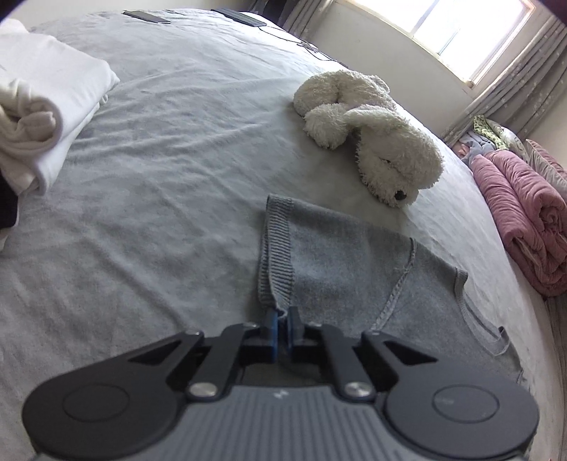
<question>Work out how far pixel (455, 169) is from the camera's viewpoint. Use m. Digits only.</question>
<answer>0.868</answer>
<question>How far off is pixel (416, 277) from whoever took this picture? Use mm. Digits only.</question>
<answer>259</answer>
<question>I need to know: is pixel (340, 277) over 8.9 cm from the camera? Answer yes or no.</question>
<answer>Yes.</answer>
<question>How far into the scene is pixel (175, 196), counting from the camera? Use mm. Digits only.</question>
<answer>191</answer>
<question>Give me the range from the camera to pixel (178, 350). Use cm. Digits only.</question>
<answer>8.2</answer>
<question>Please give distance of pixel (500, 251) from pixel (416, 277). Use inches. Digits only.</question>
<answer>24.7</answer>
